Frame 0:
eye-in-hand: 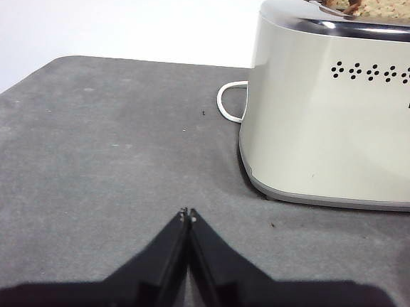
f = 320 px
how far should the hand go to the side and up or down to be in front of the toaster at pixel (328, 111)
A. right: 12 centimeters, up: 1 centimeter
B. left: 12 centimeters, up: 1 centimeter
A
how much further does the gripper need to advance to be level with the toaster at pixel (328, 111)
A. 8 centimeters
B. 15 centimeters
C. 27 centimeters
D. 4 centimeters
B
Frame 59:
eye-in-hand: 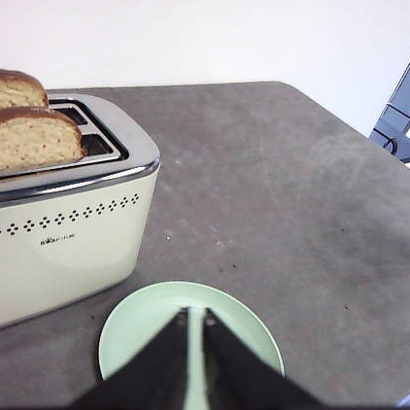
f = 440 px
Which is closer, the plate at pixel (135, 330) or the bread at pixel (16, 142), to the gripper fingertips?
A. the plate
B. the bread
B
